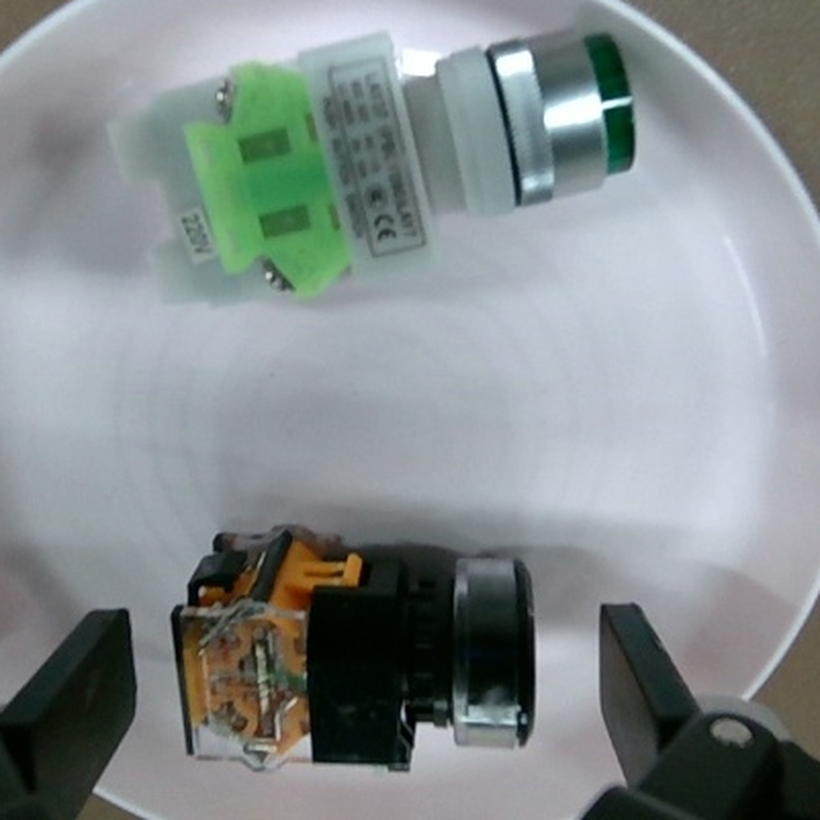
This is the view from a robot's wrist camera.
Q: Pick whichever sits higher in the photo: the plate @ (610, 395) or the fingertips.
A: The plate @ (610, 395) is higher in the photo.
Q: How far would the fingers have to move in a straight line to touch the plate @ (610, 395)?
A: 6.8 centimeters away.
